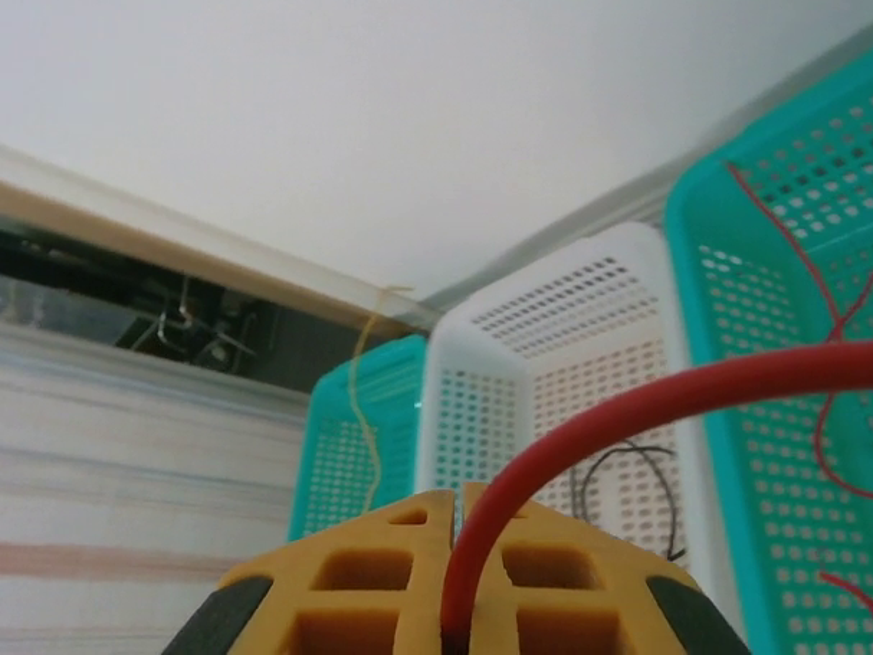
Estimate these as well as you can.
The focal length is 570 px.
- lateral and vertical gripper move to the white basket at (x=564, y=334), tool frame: right 4 in, down 7 in
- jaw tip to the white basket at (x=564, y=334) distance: 17 in
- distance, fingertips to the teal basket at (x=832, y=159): 14 in
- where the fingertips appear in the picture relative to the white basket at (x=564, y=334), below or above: below
